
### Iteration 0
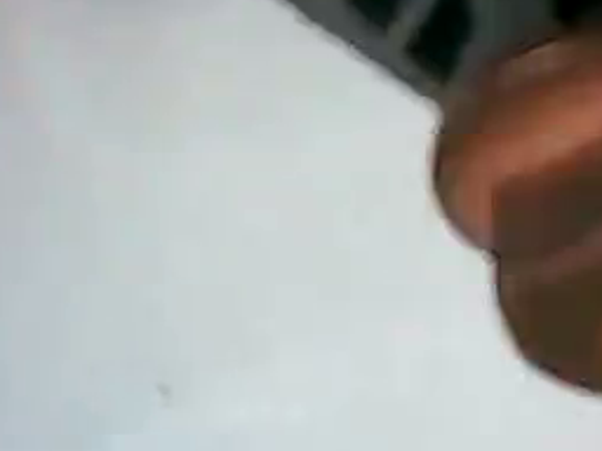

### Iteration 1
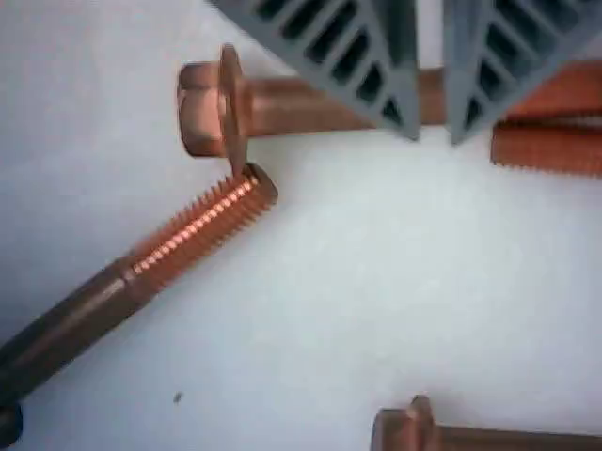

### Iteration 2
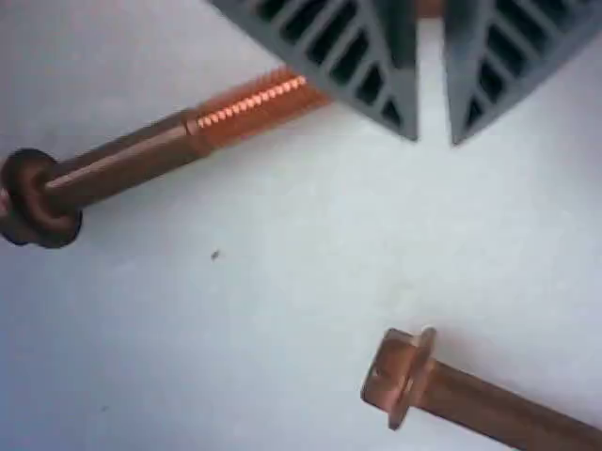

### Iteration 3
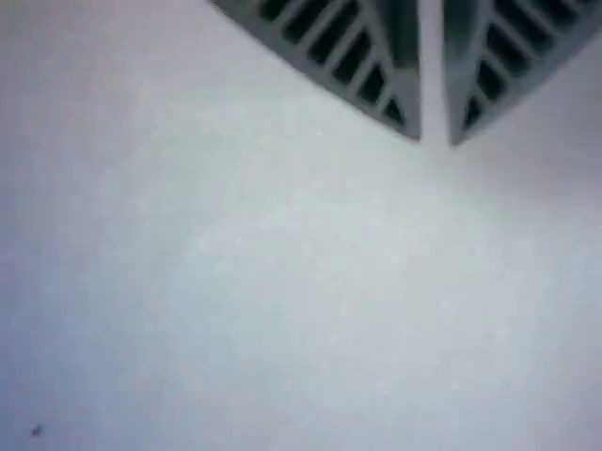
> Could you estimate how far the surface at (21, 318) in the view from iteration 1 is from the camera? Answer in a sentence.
Seen from the camera, the surface at (21, 318) in the view from iteration 1 lies at a depth of 15.8 centimeters.
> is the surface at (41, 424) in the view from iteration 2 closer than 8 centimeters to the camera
No
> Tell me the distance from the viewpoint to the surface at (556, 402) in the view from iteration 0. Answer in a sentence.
The surface at (556, 402) in the view from iteration 0 lies at roughly 19.8 centimeters from the camera.
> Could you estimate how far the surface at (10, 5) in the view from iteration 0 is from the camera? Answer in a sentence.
The estimated depth of the surface at (10, 5) in the view from iteration 0 from the camera is 18.5 centimeters.
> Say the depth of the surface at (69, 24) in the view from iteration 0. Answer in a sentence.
The z-distance from the camera to the surface at (69, 24) in the view from iteration 0 is 18.6 centimeters.
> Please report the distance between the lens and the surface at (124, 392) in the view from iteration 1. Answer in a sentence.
The depth of the surface at (124, 392) in the view from iteration 1 is 15.4 centimeters.
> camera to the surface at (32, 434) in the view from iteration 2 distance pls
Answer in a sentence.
From the look of it, the surface at (32, 434) in the view from iteration 2 is 13.3 centimeters from the camera.
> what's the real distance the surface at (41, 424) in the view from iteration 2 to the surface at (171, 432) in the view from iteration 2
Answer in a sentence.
The surface at (41, 424) in the view from iteration 2 and the surface at (171, 432) in the view from iteration 2 are 4.0 centimeters apart.
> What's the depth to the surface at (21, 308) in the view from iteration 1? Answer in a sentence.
Measured from the camera, the surface at (21, 308) in the view from iteration 1 is 15.9 centimeters away.
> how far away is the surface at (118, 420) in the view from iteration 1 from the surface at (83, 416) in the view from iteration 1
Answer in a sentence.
A straight line from the surface at (83, 416) in the view from iteration 1 to the surface at (118, 420) in the view from iteration 1 would be 1.3 centimeters long.
